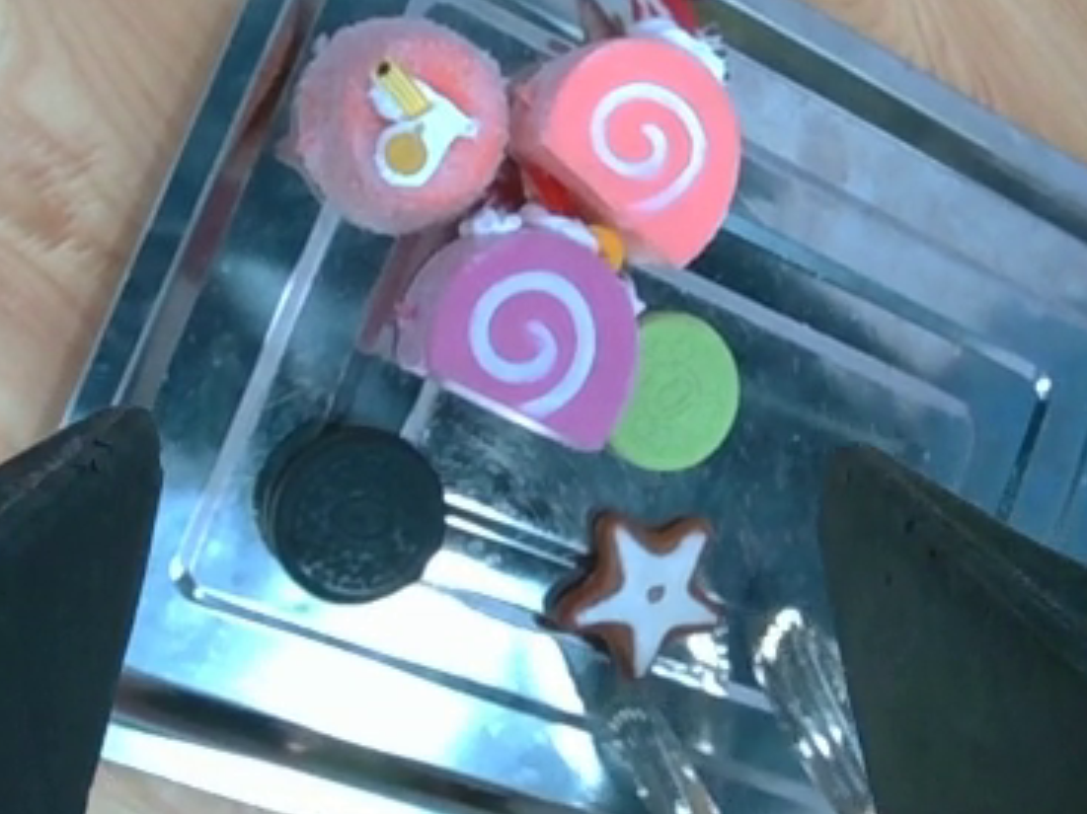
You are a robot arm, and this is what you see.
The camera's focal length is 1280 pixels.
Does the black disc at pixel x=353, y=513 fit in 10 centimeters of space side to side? yep
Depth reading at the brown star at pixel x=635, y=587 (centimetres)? 36.0 centimeters
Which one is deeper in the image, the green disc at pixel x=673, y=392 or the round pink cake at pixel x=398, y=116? the green disc
